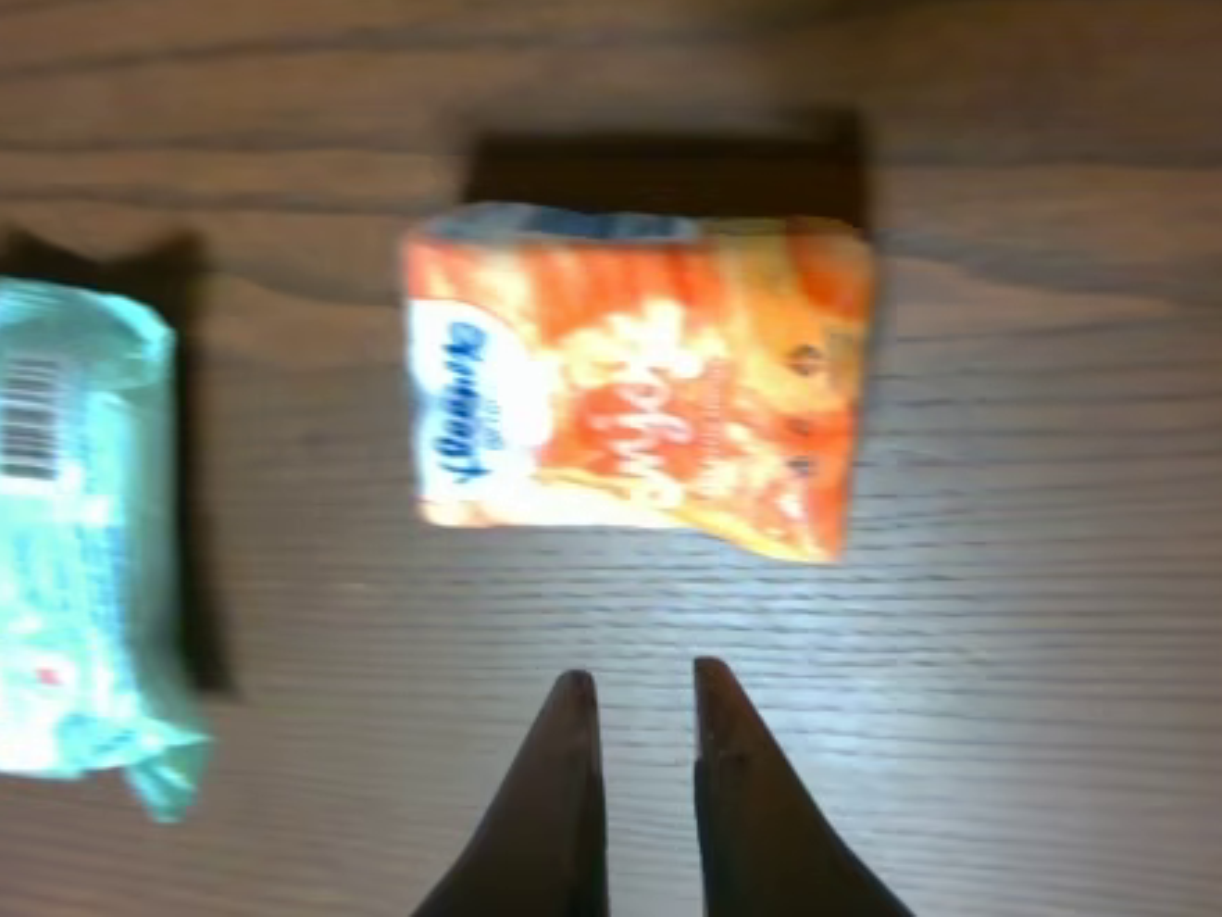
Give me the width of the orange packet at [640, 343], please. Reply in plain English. For the orange packet at [640, 343], the width is 4.8 centimeters.
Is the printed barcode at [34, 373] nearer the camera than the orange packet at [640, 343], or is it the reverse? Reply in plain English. In the depth comparison of the printed barcode at [34, 373] and the orange packet at [640, 343], the closer one is the orange packet.
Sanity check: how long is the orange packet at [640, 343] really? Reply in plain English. At its longest, the orange packet at [640, 343] measures roughly 6.8 centimeters.
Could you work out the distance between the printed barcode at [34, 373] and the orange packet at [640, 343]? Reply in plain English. The printed barcode at [34, 373] and the orange packet at [640, 343] sit about 12.4 centimeters from each other.
